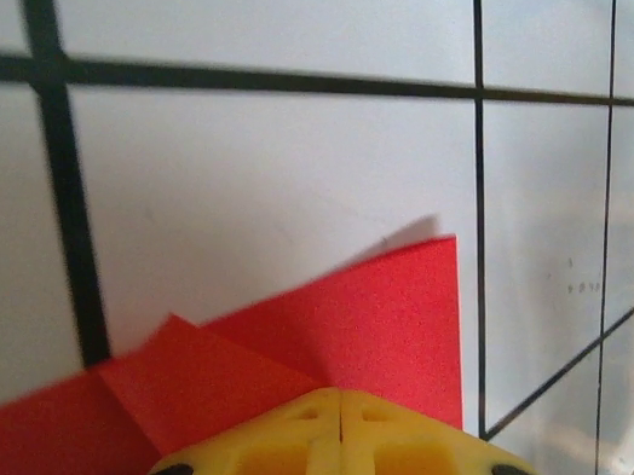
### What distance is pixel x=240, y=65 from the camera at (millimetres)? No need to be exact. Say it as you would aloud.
Seventy-seven millimetres

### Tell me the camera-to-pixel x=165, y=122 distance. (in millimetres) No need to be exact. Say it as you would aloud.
Seventy millimetres

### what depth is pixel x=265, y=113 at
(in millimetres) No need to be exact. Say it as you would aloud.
Eighty-one millimetres

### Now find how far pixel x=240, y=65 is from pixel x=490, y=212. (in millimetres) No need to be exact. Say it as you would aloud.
Eighty-four millimetres

